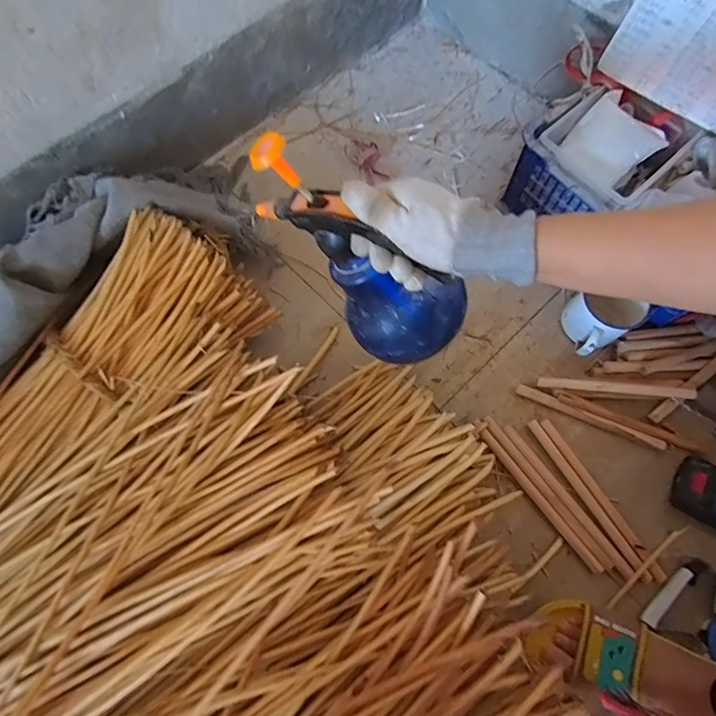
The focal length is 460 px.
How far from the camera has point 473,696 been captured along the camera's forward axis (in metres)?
0.432

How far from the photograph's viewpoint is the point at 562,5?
0.750 metres

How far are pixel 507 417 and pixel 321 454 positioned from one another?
30.8 centimetres

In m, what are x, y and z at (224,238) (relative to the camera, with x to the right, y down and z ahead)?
(-0.187, -0.168, 0.648)

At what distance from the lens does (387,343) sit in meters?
0.507

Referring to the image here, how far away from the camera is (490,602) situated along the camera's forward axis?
542mm

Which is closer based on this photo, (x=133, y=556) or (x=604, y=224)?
(x=604, y=224)

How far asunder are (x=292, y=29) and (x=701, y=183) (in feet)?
2.167

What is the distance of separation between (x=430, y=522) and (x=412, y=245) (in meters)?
0.359

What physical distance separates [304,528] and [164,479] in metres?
0.171

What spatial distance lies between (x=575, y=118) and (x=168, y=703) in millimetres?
917

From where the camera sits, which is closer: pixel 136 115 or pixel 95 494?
pixel 95 494

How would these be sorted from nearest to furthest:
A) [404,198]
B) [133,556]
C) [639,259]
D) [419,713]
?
1. [639,259]
2. [404,198]
3. [419,713]
4. [133,556]

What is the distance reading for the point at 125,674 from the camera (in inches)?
18.66

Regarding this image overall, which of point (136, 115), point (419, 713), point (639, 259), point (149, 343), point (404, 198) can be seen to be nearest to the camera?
point (639, 259)

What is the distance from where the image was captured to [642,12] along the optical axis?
2.072 feet

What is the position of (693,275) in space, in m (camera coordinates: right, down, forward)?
(0.227, -0.056, 0.312)

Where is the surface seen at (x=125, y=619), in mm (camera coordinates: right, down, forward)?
(-238, 267, 470)

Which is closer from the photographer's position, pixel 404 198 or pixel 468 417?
pixel 404 198

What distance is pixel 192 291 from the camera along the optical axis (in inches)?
23.11

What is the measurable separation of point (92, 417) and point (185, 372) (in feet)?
0.439

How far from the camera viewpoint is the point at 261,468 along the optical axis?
21.01 inches

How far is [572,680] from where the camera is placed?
0.532m
